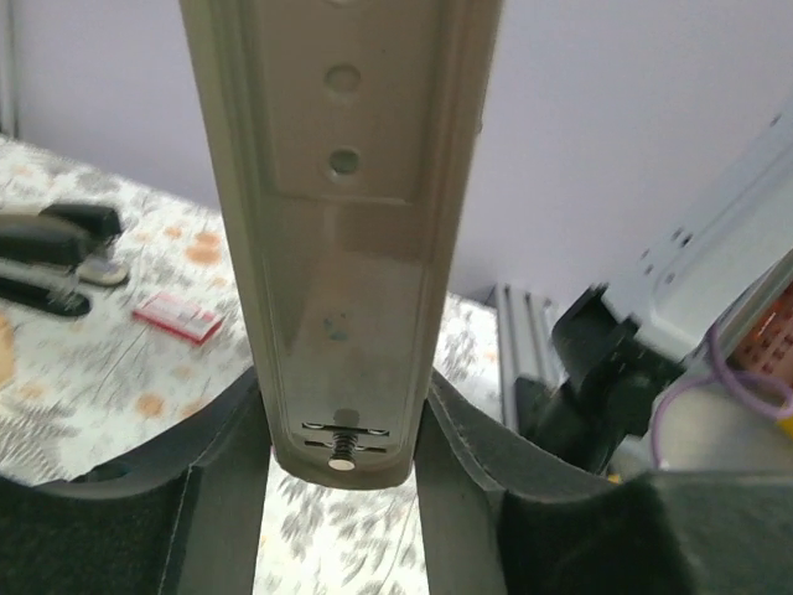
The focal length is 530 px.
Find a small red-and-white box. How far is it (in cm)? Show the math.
Position in the image: (177, 317)
Endpoints: (143, 301), (215, 333)
Apparent size = √((215 − 143)² + (333 − 301)²) = 79 px
True size ≈ 7.3 cm
Distance = focal length × true size / apparent size = 530 × 7.3 / 79 = 49.0 cm
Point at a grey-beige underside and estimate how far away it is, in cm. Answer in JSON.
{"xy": [342, 186], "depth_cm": 7.1}
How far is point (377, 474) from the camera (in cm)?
12.4
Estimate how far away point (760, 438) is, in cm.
59.9
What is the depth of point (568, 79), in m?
0.614
